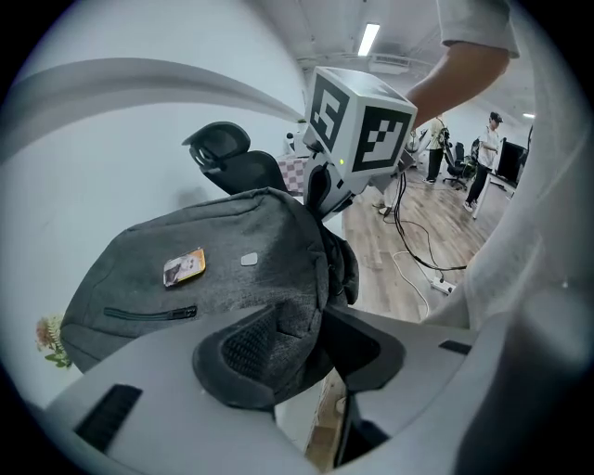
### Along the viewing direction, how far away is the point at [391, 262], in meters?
0.949 meters

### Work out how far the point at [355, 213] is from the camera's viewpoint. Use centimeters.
157.3 centimeters

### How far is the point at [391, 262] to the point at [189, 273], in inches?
46.2 inches

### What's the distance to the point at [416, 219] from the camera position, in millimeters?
1333 millimeters

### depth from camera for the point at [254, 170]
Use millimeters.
505 millimeters

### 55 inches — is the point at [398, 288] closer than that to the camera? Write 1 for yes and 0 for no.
1

